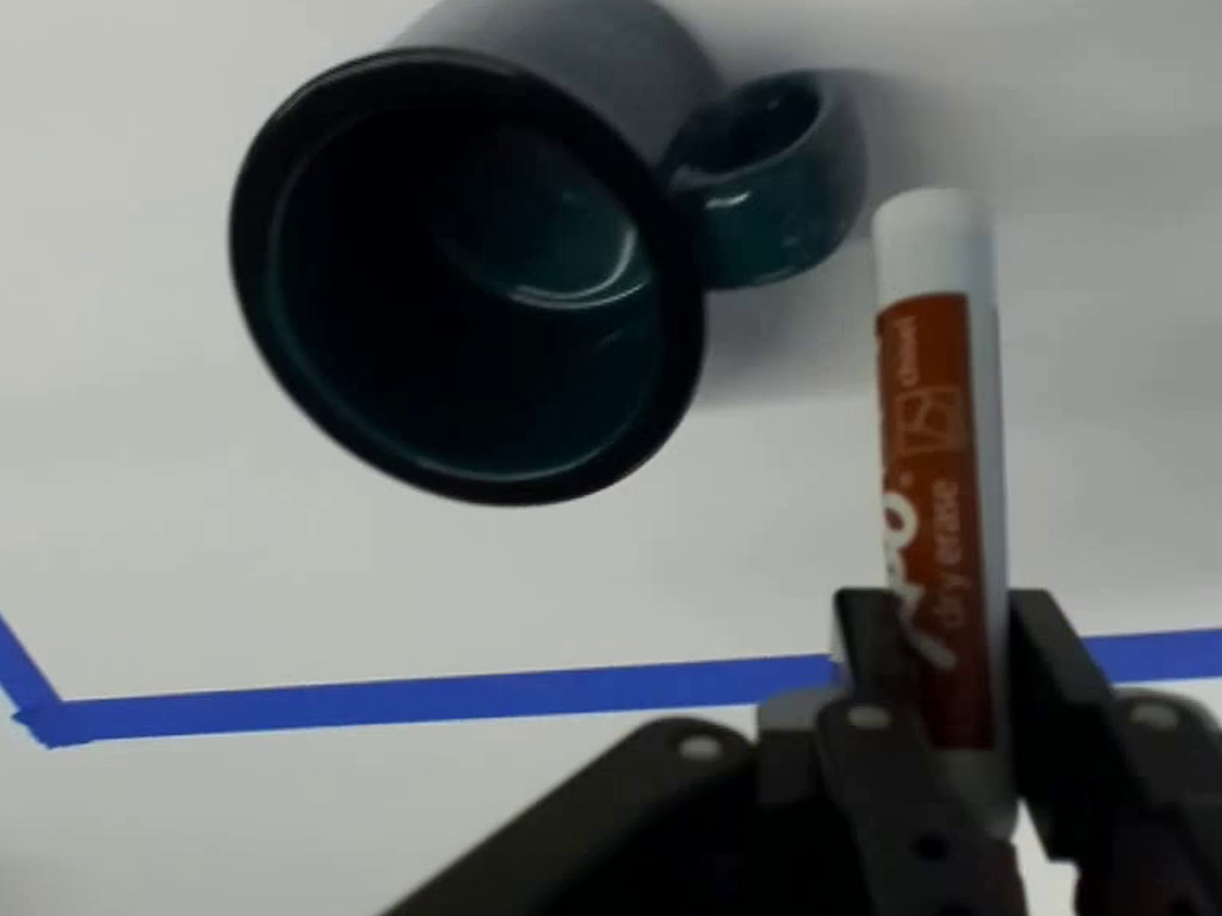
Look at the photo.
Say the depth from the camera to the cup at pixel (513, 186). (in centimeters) 31.4 centimeters
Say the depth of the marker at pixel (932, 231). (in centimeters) 15.9 centimeters
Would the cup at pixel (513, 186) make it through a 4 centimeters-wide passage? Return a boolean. false
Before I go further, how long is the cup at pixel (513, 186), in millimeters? 132 millimeters
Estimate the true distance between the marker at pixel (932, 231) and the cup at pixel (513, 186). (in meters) 0.184 meters
